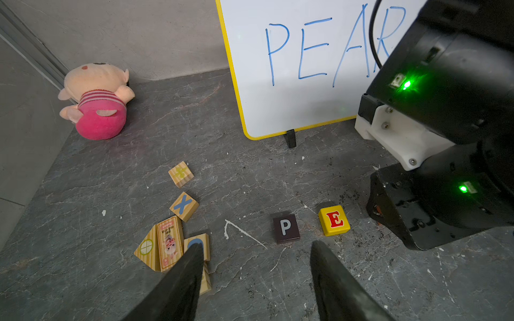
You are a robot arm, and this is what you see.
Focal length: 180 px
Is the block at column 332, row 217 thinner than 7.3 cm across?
Yes.
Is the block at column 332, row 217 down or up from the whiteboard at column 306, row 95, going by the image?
Down.
